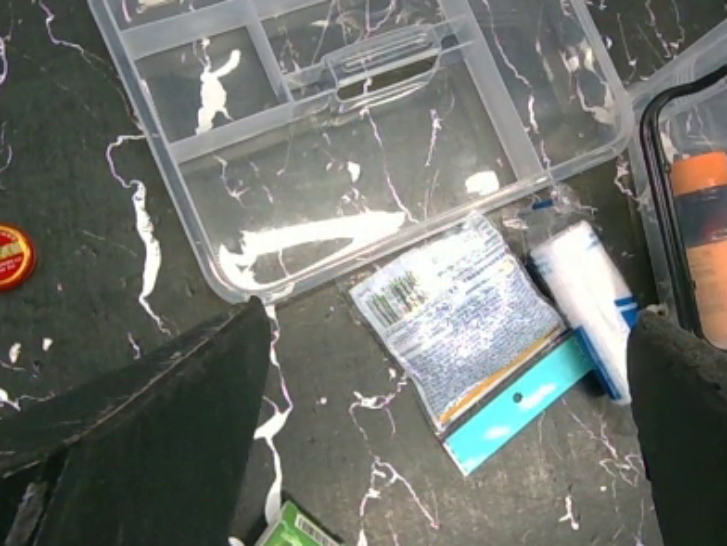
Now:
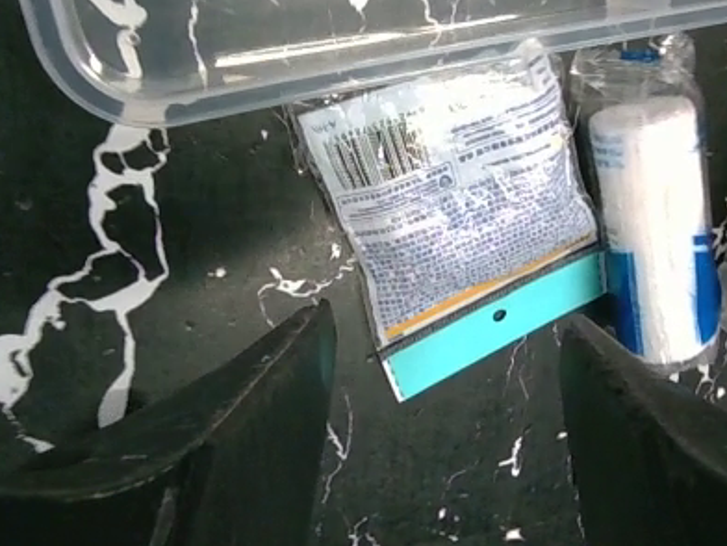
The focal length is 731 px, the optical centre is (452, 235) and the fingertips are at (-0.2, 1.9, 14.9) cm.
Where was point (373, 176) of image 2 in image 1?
[399, 313]
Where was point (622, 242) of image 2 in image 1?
[573, 320]
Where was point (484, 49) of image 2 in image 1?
[446, 223]
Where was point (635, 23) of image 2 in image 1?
[530, 184]
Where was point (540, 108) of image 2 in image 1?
[489, 247]
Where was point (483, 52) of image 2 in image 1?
[445, 225]
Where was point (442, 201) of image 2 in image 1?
[447, 319]
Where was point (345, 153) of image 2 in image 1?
[379, 304]
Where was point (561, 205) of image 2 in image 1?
[526, 305]
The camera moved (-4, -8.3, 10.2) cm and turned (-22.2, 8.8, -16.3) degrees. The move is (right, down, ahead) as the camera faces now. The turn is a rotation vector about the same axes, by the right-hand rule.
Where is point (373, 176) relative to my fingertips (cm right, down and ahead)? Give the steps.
Same point in image 1: (399, 313)
Lens distortion: small
Without the rotation = (399, 313) rotated by (22.2, -8.8, 16.3) degrees = (301, -11)
Disparity in y = -11 - 176 = -187 px
Pixels from centre = -11 - 235 = -246 px
Depth = (focal length * move down - pixels from centre * move ahead) / disparity = (731 * (-8.3) - (-246) * 10.2) / (-187) = (-6067.3 - (-2509.2)) / (-187) = -3558.1 / (-187) = 19.0 cm
Right of the camera = (x - centre x) * depth / focal length = (373 - 452) * 19.0 / 731 = -2.1 cm
Down from the camera = (y - centre y) * depth / focal length = (176 - 235) * 19.0 / 731 = -1.5 cm
Offset = (right, down, depth) - fingertips = (-2.1, -1.5, 19.0) - (-0.2, 1.9, 14.9) = (-1.9, -3.4, 4.1) cm
Would the fingertips close on that exact spot? no
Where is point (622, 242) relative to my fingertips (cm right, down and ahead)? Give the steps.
Same point in image 1: (573, 320)
Lens distortion: small
Without the rotation = (573, 320) rotated by (22.2, -8.8, 16.3) degrees = (473, 51)
Disparity in y = 51 - 242 = -191 px
Pixels from centre = 51 - 235 = -184 px
Depth = (focal length * move down - pixels from centre * move ahead) / disparity = (731 * (-8.3) - (-184) * 10.2) / (-191) = (-6067.3 - (-1876.8)) / (-191) = -4190.5 / (-191) = 21.9 cm
Right of the camera = (x - centre x) * depth / focal length = (622 - 452) * 21.9 / 731 = 5.1 cm
Down from the camera = (y - centre y) * depth / focal length = (242 - 235) * 21.9 / 731 = 0.2 cm
Offset = (right, down, depth) - fingertips = (5.1, 0.2, 21.9) - (-0.2, 1.9, 14.9) = (5.3, -1.7, 7.0) cm
Would the fingertips close on that exact spot? no
